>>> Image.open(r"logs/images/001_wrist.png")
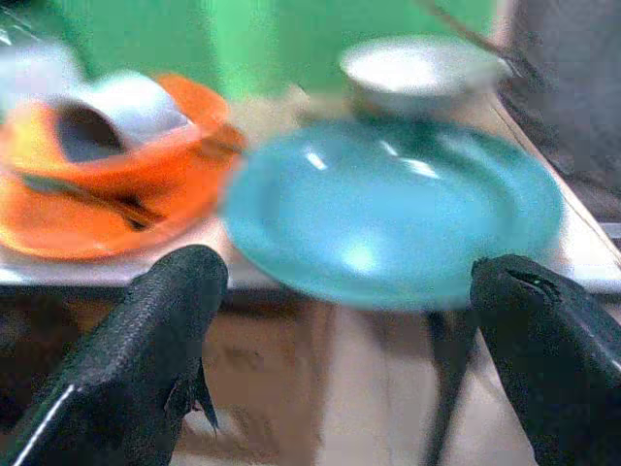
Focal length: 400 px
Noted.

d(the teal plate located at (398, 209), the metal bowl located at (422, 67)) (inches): 8.7
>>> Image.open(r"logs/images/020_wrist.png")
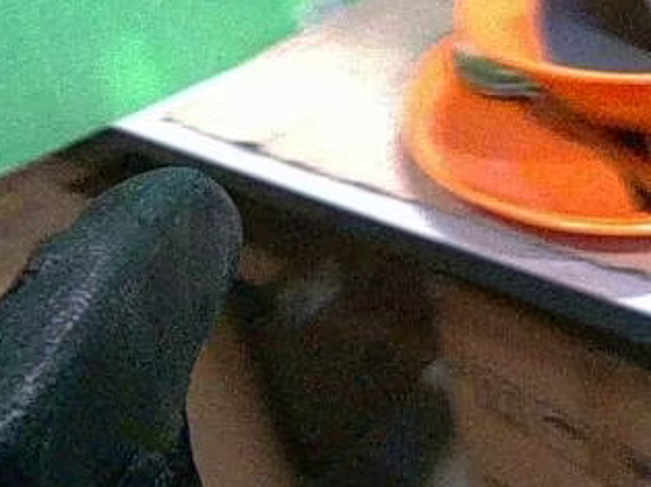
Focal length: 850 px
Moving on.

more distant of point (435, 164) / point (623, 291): point (435, 164)
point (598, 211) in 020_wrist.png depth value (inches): 12.5
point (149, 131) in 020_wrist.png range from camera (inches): 19.6
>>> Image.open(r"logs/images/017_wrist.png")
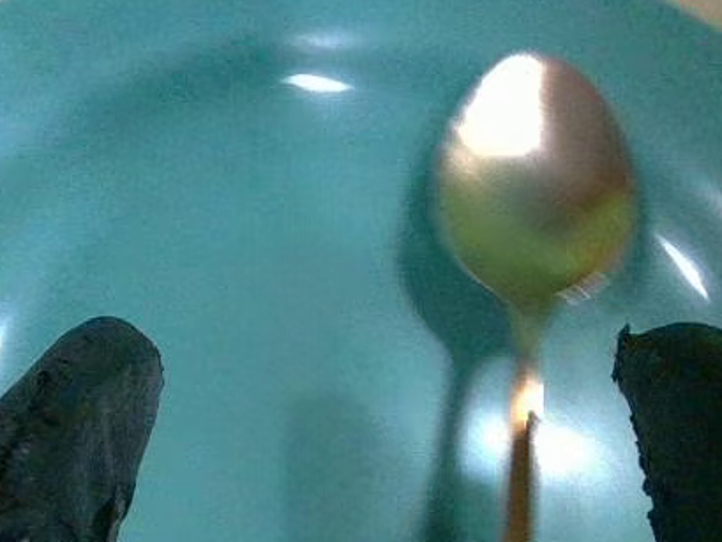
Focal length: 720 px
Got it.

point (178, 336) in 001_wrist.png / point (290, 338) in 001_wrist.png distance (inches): 17.1
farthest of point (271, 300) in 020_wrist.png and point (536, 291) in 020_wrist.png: point (271, 300) in 020_wrist.png
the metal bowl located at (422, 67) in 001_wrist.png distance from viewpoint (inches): 16.9
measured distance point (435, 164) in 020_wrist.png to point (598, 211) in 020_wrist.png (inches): 3.1
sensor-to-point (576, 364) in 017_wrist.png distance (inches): 5.3
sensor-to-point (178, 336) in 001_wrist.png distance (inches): 2.8
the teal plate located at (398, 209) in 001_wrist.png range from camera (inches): 11.5
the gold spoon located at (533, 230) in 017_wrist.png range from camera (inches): 5.2
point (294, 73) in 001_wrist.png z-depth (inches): 19.0
